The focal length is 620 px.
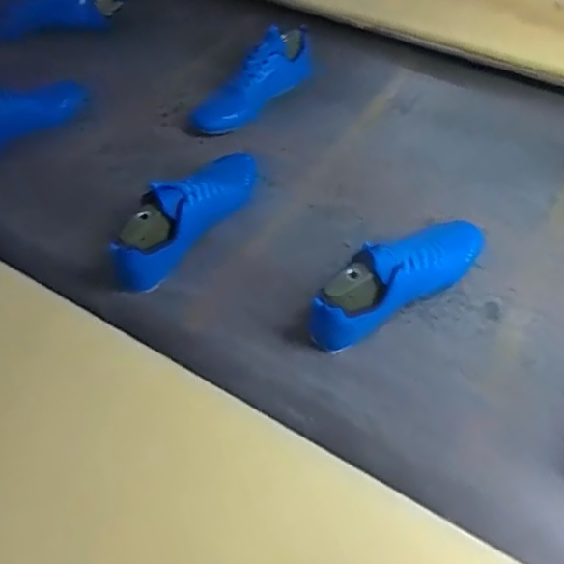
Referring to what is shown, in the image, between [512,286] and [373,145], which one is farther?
[373,145]

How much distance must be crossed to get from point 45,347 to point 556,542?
54.8 centimetres

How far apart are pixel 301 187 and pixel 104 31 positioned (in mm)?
616

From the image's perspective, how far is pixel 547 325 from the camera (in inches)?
28.96

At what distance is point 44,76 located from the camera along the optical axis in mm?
1205

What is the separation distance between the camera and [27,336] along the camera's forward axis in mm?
719

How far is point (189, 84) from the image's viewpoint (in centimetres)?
110.5

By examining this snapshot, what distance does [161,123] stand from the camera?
3.444 ft

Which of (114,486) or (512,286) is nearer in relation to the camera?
(114,486)

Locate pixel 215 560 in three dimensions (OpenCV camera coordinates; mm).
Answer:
(-54, 236, 578)

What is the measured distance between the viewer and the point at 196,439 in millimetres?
629

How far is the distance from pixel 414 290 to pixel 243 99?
0.456 meters

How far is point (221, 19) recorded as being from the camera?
126.4 centimetres

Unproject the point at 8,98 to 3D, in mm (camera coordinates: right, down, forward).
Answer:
(-422, -288, 968)

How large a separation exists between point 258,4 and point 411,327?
0.858m

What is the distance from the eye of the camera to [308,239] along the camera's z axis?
84.2cm

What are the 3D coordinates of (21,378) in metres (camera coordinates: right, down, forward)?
(-0.271, 0.097, 0.697)

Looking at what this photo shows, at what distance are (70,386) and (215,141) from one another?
18.07 inches

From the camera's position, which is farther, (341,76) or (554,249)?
(341,76)

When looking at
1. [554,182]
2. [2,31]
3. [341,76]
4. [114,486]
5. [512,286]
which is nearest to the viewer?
[114,486]

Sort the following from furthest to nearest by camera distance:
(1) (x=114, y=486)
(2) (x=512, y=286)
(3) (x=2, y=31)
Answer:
(3) (x=2, y=31) → (2) (x=512, y=286) → (1) (x=114, y=486)

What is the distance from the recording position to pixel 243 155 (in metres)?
0.910

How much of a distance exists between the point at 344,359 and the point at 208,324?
0.562 ft
